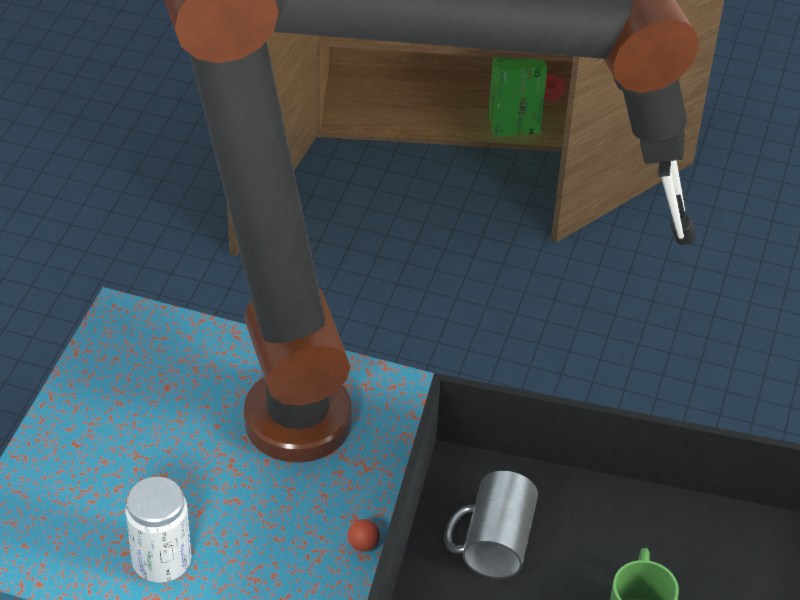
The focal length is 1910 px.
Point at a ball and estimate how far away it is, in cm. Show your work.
Position in the image: (363, 535)
Edge pixels: (352, 523), (374, 546)
Apparent span = √((374 - 352)² + (546 - 523)²) = 32 px
Physical span ≈ 3.9 cm
Distance = focal length · physical span / apparent span = 1910 · 3.9 / 32 = 232.8 cm
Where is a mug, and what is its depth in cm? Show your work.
Position in the image: (644, 581)
Edge pixels: (616, 574), (672, 574)
Apparent span = 672 - 616 = 56 px
Physical span ≈ 6.5 cm
Distance = focal length · physical span / apparent span = 1910 · 6.5 / 56 = 221.7 cm
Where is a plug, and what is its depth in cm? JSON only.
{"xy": [686, 230], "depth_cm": 240.5}
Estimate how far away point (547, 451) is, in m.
2.422
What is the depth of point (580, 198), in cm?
356.2
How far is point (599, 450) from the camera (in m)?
2.397
